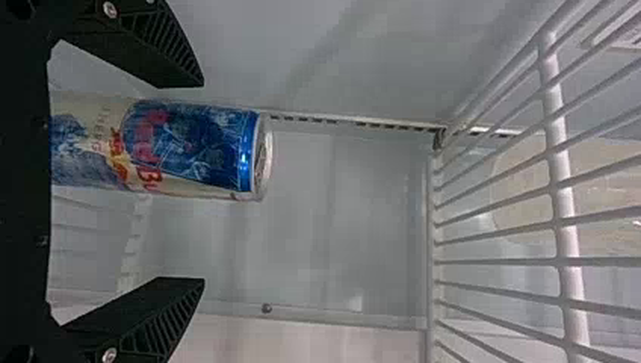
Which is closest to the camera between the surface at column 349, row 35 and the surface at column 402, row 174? the surface at column 349, row 35
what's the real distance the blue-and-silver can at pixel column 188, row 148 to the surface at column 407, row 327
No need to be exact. 10 inches
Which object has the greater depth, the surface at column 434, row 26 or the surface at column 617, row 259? the surface at column 434, row 26
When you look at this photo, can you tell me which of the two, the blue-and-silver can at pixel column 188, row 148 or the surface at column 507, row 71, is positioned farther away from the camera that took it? the surface at column 507, row 71
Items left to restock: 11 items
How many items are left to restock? 11 items
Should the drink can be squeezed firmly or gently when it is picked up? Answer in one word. gently
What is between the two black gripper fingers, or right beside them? a drink can
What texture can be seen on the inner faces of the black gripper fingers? They have rows of slanted ridges.
